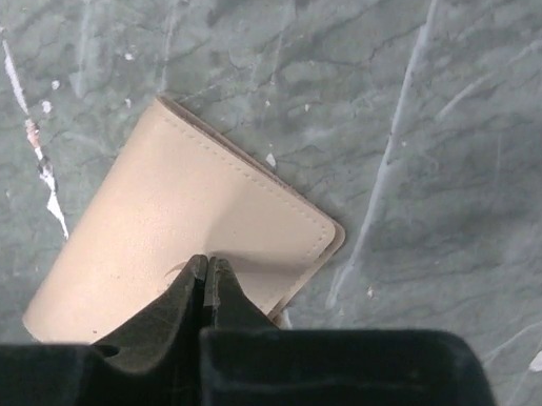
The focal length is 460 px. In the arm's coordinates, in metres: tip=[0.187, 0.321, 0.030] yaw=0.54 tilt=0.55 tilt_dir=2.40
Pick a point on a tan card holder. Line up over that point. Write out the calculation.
Tan card holder: pixel (191, 200)
Where the gripper would land: (222, 246)
Offset right in the image ≈ -0.010 m
Offset up in the image ≈ 0.018 m
Image right, in the arm's axes = (cos(yaw), sin(yaw)) = (cos(0.54), sin(0.54)) = (0.858, 0.514)
Image up, in the arm's axes = (-sin(yaw), cos(yaw)) = (-0.514, 0.858)
Move = offset right × image right + offset up × image up = -0.010 × (0.858, 0.514) + 0.018 × (-0.514, 0.858) = (-0.018, 0.010) m
New position = tip + move = (0.187, 0.321) + (-0.018, 0.010) = (0.169, 0.331) m
Length of the move = √((-0.018)² + 0.010²) = 0.021 m
Lined up to begin with (within 0.02 m)? 0.021 ≥ 0.02, so no
